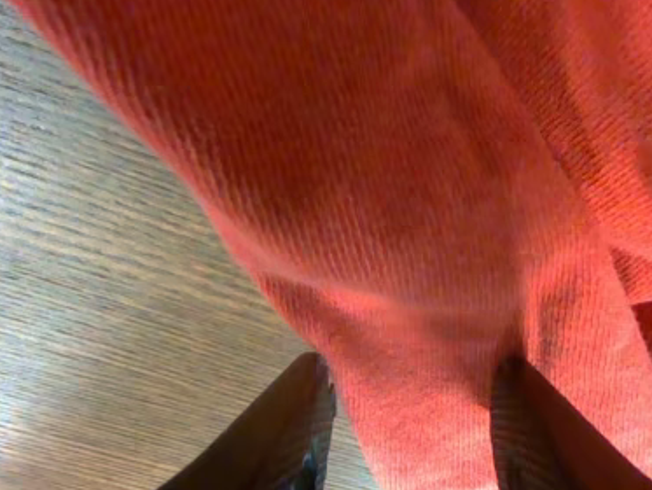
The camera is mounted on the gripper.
[request] The gripper should point straight at the red fabric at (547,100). How far must it move in each in-plane direction?
[reply] Shift 24 mm right and 43 mm up.
[request] How far does the hand have to reach forward to get level with the red fabric?
[reply] Close to 21 mm.
